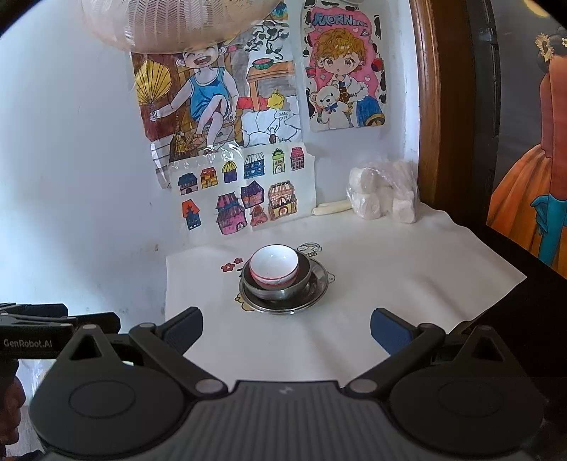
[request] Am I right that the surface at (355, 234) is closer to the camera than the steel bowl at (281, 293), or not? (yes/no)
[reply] no
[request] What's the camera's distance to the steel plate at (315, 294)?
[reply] about 46.2 centimeters
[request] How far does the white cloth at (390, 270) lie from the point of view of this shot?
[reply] about 53.1 centimeters
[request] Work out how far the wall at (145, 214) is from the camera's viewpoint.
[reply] about 59.4 centimeters
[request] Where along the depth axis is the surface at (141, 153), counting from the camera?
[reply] about 51.9 centimeters
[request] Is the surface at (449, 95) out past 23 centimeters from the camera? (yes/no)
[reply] yes
